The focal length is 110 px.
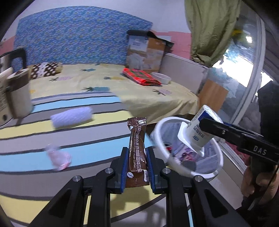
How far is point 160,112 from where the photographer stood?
0.760m

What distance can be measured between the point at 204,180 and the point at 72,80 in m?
0.884

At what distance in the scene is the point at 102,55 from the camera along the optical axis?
1.151 m

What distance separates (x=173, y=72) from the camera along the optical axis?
1196 millimetres

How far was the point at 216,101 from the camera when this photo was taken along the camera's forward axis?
0.899 meters

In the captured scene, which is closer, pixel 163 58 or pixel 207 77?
pixel 207 77

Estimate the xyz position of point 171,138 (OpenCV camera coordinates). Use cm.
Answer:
(11.9, 5.8, 37.9)

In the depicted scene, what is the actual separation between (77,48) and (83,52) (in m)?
0.099

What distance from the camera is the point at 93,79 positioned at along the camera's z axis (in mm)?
744

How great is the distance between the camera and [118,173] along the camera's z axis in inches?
3.03

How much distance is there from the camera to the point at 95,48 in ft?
3.403

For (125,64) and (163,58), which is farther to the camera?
(125,64)

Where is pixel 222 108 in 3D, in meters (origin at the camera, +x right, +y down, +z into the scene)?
(0.942, -0.155, 0.916)

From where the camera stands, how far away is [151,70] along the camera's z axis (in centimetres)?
122.8

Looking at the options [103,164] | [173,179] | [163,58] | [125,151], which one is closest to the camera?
[173,179]

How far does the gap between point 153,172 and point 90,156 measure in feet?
0.485

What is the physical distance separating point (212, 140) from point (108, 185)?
38.2 cm
